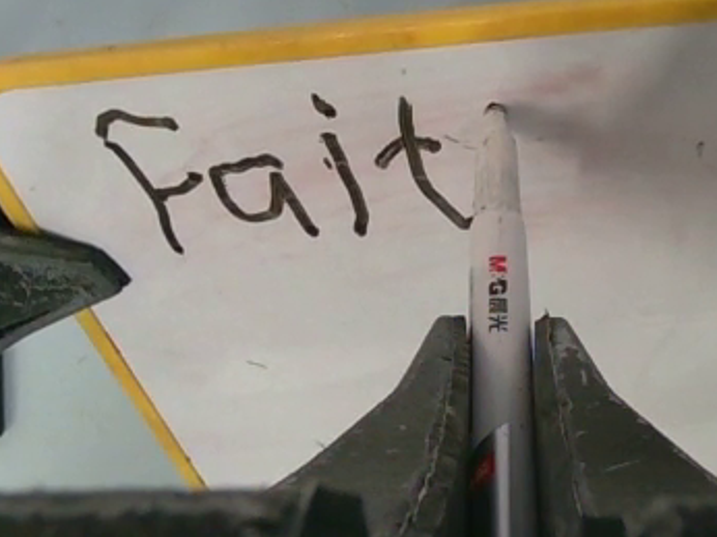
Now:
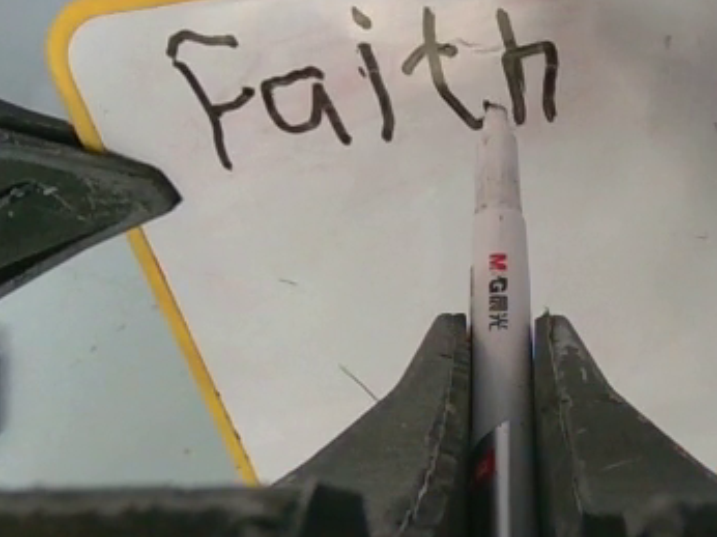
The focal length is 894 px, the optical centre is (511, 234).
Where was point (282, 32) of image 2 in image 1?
[230, 116]
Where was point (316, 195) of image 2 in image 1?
[282, 284]
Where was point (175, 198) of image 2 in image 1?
[122, 279]
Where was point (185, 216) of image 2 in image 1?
[135, 297]
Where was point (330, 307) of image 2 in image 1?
[305, 390]
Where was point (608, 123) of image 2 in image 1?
[623, 228]
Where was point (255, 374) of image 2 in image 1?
[228, 446]
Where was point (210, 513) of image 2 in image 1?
on the gripper
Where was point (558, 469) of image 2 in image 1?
on the gripper
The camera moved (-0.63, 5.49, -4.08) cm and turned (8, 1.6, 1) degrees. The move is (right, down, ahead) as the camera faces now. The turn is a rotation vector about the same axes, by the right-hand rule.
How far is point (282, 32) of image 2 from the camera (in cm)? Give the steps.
Same point in image 1: (230, 116)
Lens distortion: small
With the camera's turn undone = (230, 116) rotated by (-8, -1.6, -1) degrees = (204, 246)
Parallax in y = 246 - 32 = 214 px
Pixels from centre = 246 - 234 = 12 px
Depth = (focal length * move down - pixels from centre * move ahead) / parallax = (894 * 5.49 - 12 * (-4.08)) / 214 = (4908.06 - (-48.96)) / 214 = 4957.02 / 214 = 23.2 cm
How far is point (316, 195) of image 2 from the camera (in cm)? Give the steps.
Same point in image 1: (282, 284)
Lens distortion: small
With the camera's turn undone = (282, 284) rotated by (-8, -1.6, -1) degrees = (253, 416)
Parallax in y = 416 - 195 = 221 px
Pixels from centre = 416 - 234 = 182 px
Depth = (focal length * move down - pixels from centre * move ahead) / parallax = (894 * 5.49 - 182 * (-4.08)) / 221 = (4908.06 - (-742.56)) / 221 = 5650.62 / 221 = 25.6 cm
